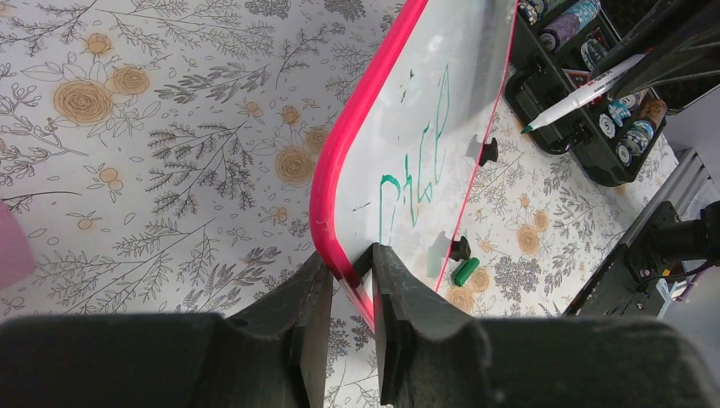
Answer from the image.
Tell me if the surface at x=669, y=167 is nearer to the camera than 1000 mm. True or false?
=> true
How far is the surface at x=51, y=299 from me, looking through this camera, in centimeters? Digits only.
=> 26.1
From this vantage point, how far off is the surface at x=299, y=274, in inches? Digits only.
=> 4.2
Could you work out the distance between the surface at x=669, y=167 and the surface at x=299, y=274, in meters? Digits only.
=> 0.872
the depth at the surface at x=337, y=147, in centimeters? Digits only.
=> 11.0
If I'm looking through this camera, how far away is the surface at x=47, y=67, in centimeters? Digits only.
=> 29.2
